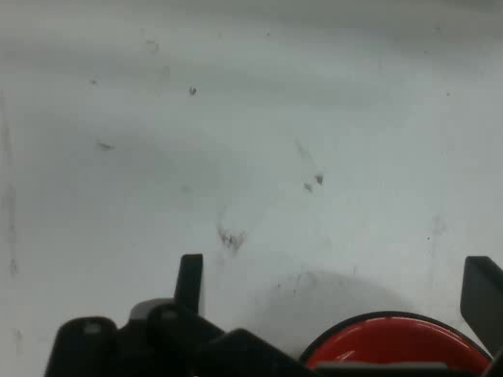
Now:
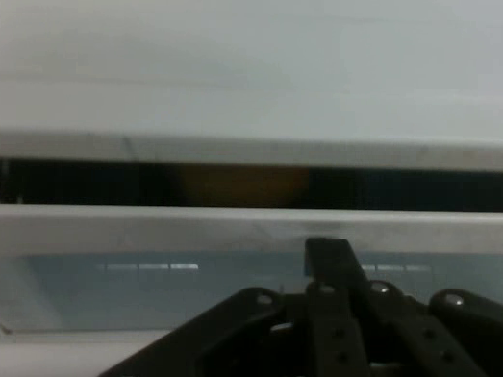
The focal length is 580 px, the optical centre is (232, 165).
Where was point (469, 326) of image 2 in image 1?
out of view
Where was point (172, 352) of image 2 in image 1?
on the gripper
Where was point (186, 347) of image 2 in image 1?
on the gripper
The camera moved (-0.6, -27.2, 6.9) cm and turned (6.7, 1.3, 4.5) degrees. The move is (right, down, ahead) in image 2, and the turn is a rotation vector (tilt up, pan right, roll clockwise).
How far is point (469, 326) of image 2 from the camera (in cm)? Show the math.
Match in image 1: out of view, so can't triangulate
Depth: about 13.1 cm
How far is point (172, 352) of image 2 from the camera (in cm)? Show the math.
Match in image 1: it moves with the camera, so can't triangulate
Depth: about 11.0 cm
